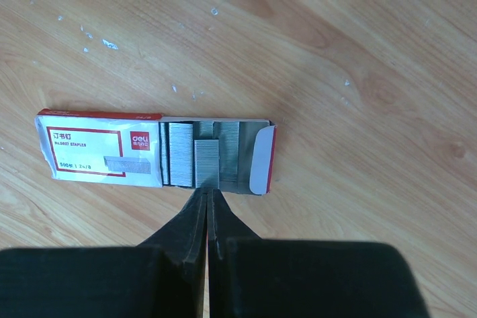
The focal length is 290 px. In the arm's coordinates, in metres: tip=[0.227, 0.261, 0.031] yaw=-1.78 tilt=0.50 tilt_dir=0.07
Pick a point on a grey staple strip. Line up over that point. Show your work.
Grey staple strip: pixel (207, 161)
Spot straight below the gripper: (201, 179)
Gap right in the image ≈ 0.005 m
Gap up in the image ≈ 0.015 m
Image right, in the arm's axes = (cos(yaw), sin(yaw)) = (cos(-1.78), sin(-1.78)) = (-0.208, -0.978)
Image up, in the arm's axes = (-sin(yaw), cos(yaw)) = (0.978, -0.208)
Move = gap right × image right + gap up × image up = 0.005 × (-0.208, -0.978) + 0.015 × (0.978, -0.208) = (0.014, -0.008) m
Goal = tip + move = (0.227, 0.261) + (0.014, -0.008) = (0.241, 0.253) m
Distance to move = √(0.014² + (-0.008)²) = 0.016 m
Lined up to begin with (within 0.02 m)? 0.016 < 0.02, so yes
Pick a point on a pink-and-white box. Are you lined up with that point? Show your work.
Pink-and-white box: pixel (106, 151)
Spot straight below the gripper: (201, 179)
Gap right in the image ≈ -0.049 m
Gap up in the image ≈ 0.019 m
Image right, in the arm's axes = (cos(yaw), sin(yaw)) = (cos(-1.78), sin(-1.78)) = (-0.208, -0.978)
Image up, in the arm's axes = (-sin(yaw), cos(yaw)) = (0.978, -0.208)
Move = gap right × image right + gap up × image up = -0.049 × (-0.208, -0.978) + 0.019 × (0.978, -0.208) = (0.029, 0.044) m
Goal = tip + move = (0.227, 0.261) + (0.029, 0.044) = (0.256, 0.305) m
Distance to move = √(0.029² + 0.044²) = 0.053 m
Lined up (within 0.02 m)? 0.053 ≥ 0.02, so no
